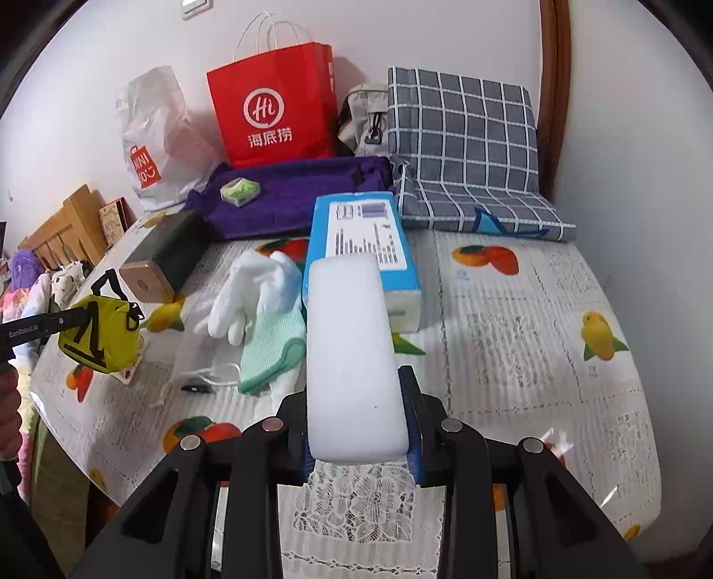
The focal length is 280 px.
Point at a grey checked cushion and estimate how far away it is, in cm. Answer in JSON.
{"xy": [461, 135], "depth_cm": 36.8}
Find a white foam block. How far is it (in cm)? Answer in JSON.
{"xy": [355, 405], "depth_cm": 7.9}
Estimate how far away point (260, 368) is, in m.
0.200
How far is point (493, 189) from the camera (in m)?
0.398
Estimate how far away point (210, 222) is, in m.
0.337
